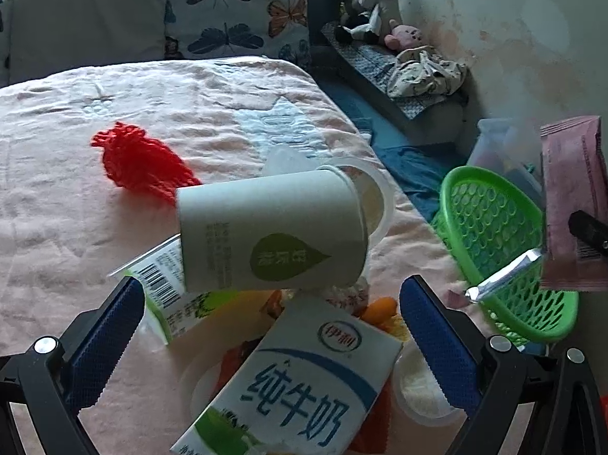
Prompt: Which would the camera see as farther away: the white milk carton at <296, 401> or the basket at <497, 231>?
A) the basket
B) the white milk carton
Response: A

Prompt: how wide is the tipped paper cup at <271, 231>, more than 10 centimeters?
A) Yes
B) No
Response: B

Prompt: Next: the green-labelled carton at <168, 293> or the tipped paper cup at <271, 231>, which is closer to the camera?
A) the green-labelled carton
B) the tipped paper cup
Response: B

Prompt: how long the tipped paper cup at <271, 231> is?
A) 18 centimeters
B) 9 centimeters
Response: B

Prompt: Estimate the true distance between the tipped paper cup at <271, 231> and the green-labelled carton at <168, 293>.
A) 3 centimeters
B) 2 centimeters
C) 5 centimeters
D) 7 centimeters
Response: D

